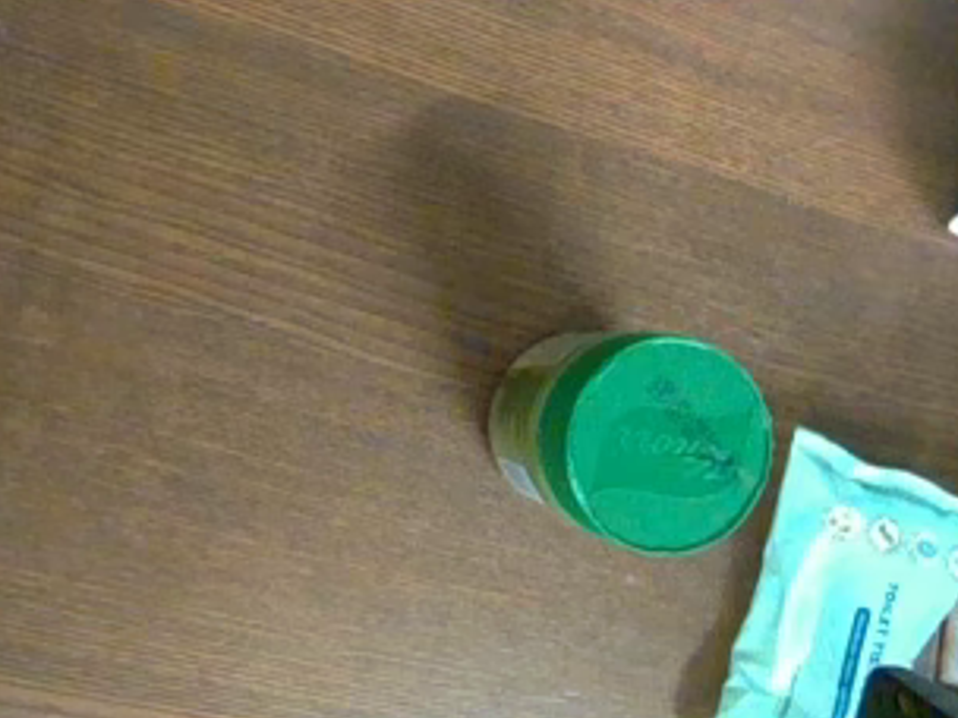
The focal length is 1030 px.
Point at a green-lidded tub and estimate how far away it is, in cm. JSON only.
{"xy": [625, 410], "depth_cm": 29.7}
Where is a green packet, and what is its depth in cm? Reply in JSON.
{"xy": [877, 540], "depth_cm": 37.5}
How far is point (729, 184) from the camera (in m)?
0.395
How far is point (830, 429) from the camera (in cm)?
40.5
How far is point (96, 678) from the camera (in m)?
0.364
